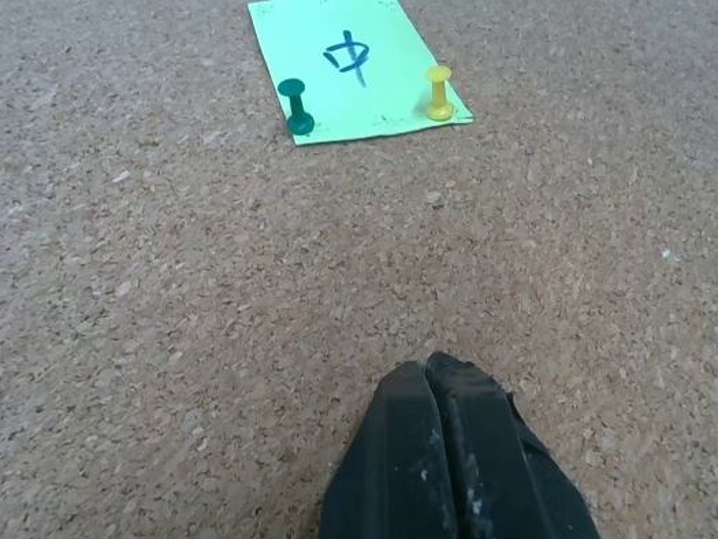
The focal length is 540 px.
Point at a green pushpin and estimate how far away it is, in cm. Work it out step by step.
Location: (298, 108)
Edge pixels: (289, 80), (303, 134)
Apparent span = √((303 − 289)² + (134 − 80)²) = 56 px
True span ≈ 1.4 cm
Depth = focal length × true span ÷ apparent span = 540 × 1.4 ÷ 56 = 13.5 cm
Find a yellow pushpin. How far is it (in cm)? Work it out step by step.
Location: (438, 93)
Edge pixels: (440, 66), (440, 121)
Apparent span = 121 − 66 = 55 px
True span ≈ 1.4 cm
Depth = focal length × true span ÷ apparent span = 540 × 1.4 ÷ 55 = 13.7 cm
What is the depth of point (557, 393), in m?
0.10
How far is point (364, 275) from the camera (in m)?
0.12
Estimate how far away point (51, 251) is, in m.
0.12
